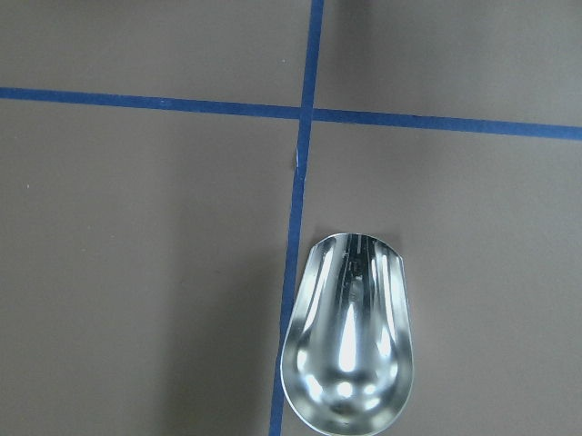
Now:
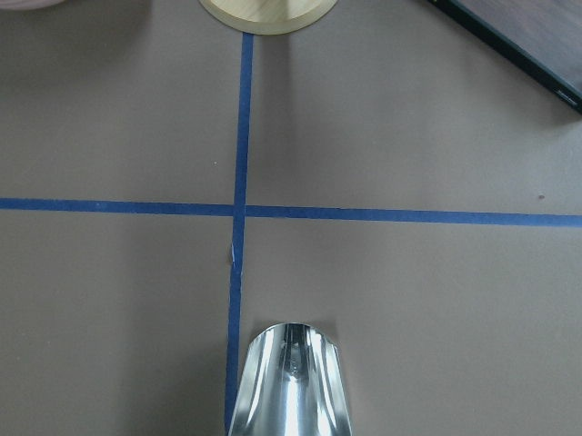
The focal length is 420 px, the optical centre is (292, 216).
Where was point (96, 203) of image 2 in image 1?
[161, 101]
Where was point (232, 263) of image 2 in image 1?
[295, 169]
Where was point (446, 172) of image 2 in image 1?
[539, 79]
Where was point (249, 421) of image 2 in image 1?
[306, 329]
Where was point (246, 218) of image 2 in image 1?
[313, 122]
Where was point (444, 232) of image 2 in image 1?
[530, 146]
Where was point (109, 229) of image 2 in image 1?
[173, 127]
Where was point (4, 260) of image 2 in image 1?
[70, 154]
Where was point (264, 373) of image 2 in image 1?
[323, 282]
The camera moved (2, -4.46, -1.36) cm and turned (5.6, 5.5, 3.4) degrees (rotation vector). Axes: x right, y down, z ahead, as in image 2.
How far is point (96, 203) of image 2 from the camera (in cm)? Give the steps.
In image 1: (161, 101)
Lens distortion: small
Without the rotation = (161, 101) rotated by (-5.6, -5.5, -3.4) degrees = (113, 150)
Parallax in y = 150 - 203 = -53 px
Pixels from centre = 150 - 216 = -66 px
Depth = (focal length * move down - pixels from centre * move ahead) / parallax = (420 * (-4.46) - (-66) * (-1.36)) / (-53) = (-1873.2 - 89.76) / (-53) = -1962.96 / (-53) = 37.0 cm
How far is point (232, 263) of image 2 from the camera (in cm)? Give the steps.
In image 1: (295, 169)
Lens distortion: small
Without the rotation = (295, 169) rotated by (-5.6, -5.5, -3.4) degrees = (253, 211)
Parallax in y = 211 - 263 = -52 px
Pixels from centre = 211 - 216 = -5 px
Depth = (focal length * move down - pixels from centre * move ahead) / parallax = (420 * (-4.46) - (-5) * (-1.36)) / (-52) = (-1873.2 - 6.8) / (-52) = -1880 / (-52) = 36.2 cm
